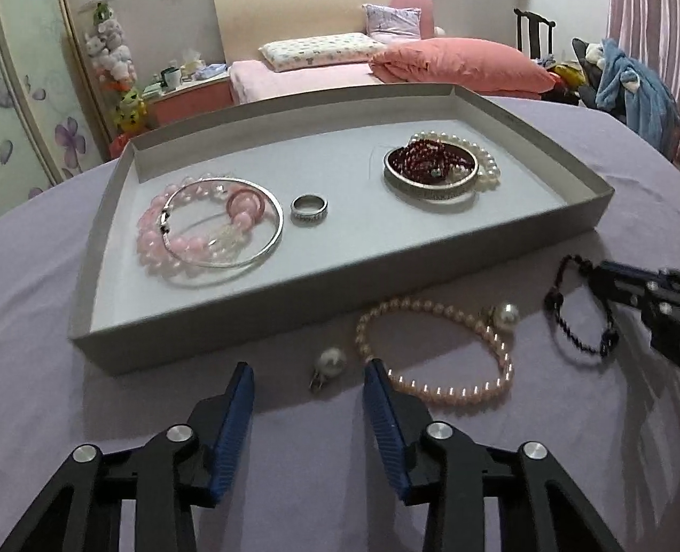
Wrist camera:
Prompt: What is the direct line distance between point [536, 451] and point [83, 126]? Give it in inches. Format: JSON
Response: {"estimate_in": 81}

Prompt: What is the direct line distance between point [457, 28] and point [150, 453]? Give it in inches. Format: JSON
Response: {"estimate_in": 113}

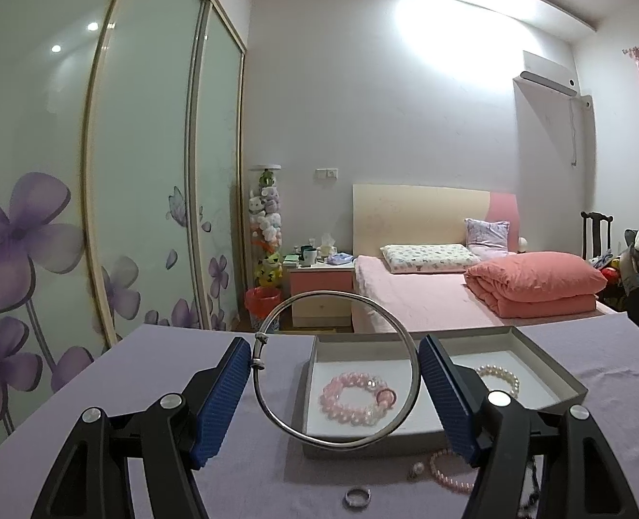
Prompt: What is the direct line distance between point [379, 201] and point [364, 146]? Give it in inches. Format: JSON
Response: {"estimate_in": 17}

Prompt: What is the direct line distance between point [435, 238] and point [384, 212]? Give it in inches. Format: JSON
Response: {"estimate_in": 18}

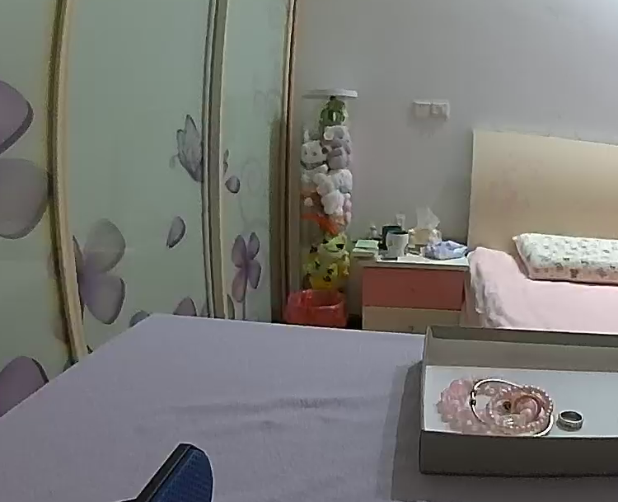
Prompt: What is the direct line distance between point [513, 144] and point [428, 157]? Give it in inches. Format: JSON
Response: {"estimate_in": 16}

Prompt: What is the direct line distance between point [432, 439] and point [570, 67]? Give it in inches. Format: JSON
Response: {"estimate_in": 91}

